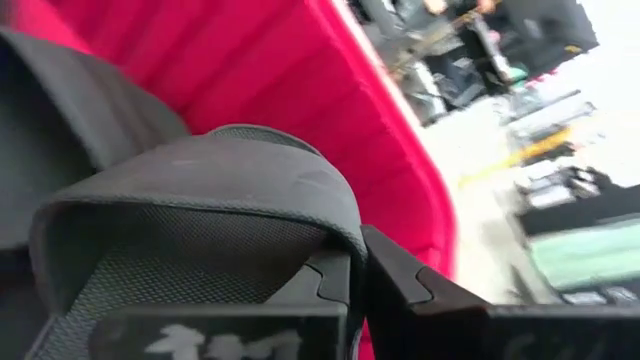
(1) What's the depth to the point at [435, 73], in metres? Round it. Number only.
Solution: 3.07
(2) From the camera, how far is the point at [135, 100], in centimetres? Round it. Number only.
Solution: 19
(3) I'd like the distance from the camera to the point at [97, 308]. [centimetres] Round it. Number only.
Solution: 11
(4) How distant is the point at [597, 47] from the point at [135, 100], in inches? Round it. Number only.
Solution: 95
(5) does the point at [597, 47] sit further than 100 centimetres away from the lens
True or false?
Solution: true
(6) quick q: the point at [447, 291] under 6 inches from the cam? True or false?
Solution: true
